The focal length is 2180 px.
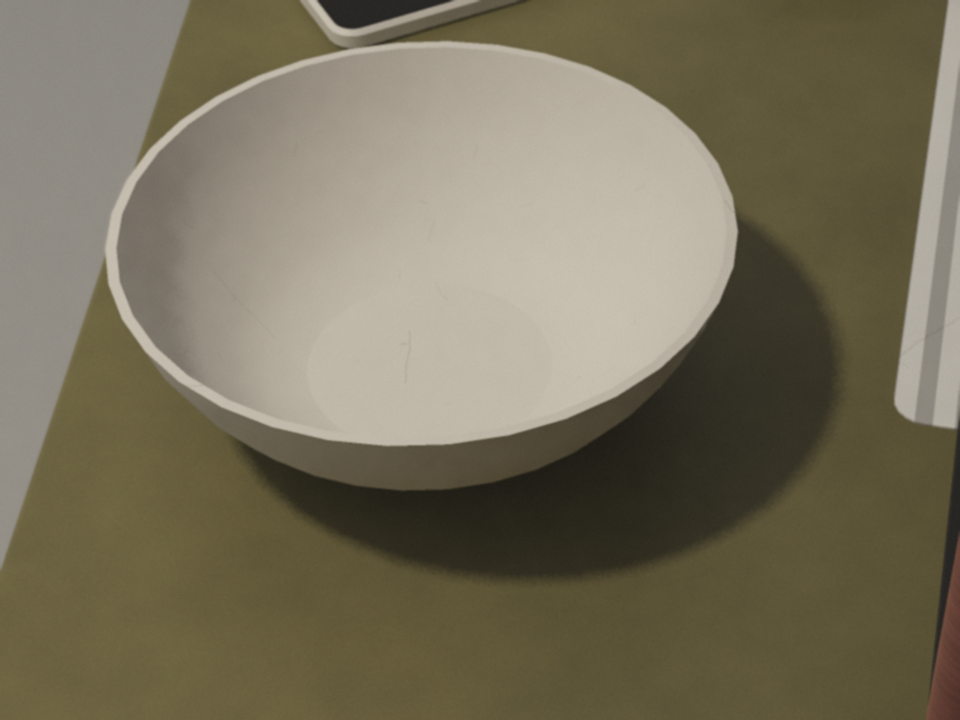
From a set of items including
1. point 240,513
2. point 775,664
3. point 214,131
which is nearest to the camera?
point 775,664

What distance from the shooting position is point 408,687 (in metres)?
0.567

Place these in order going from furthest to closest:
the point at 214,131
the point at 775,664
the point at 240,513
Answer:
1. the point at 214,131
2. the point at 240,513
3. the point at 775,664

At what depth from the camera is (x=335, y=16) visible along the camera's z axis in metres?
0.779

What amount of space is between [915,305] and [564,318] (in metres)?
0.108

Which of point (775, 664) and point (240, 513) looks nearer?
point (775, 664)

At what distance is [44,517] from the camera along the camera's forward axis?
615 mm

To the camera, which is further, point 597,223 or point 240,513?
point 597,223

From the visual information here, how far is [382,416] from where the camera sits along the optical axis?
63.5cm

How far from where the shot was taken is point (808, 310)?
67.0cm

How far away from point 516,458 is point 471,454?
15mm

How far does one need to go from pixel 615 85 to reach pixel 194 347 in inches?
5.88

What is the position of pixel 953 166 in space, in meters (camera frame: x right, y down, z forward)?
(0.156, -0.064, 0.719)

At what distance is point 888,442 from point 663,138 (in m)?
0.111

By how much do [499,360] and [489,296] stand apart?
0.096ft

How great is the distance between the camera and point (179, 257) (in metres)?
0.644

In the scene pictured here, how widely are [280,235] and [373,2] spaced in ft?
0.479

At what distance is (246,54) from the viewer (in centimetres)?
77.8

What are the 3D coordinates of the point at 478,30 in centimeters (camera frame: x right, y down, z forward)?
(-0.1, -11.8, 78.5)

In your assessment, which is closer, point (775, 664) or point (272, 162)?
point (775, 664)

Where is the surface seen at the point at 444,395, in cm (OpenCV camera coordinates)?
(-1.0, 1.0, 64.1)

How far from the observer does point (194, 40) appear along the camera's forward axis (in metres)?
0.785

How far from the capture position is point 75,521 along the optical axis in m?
0.613
